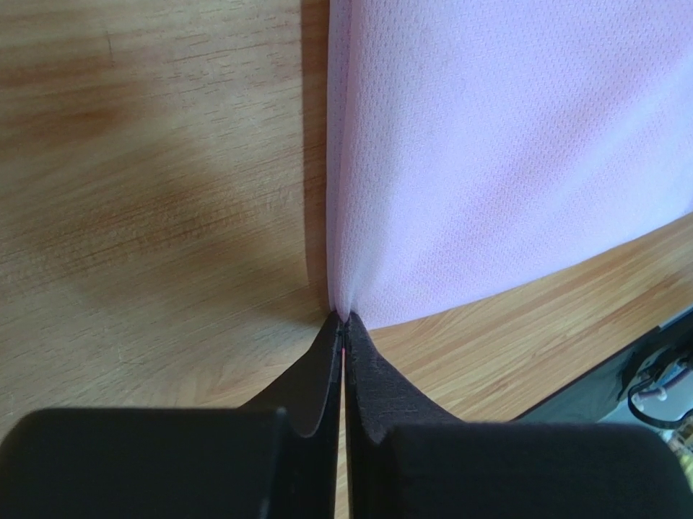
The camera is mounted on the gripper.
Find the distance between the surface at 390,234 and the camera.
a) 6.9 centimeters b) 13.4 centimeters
b
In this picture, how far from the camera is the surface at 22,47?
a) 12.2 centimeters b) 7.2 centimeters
b
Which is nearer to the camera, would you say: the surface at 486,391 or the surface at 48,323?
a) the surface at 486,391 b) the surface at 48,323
b
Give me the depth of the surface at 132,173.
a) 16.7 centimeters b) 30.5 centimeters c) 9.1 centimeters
c
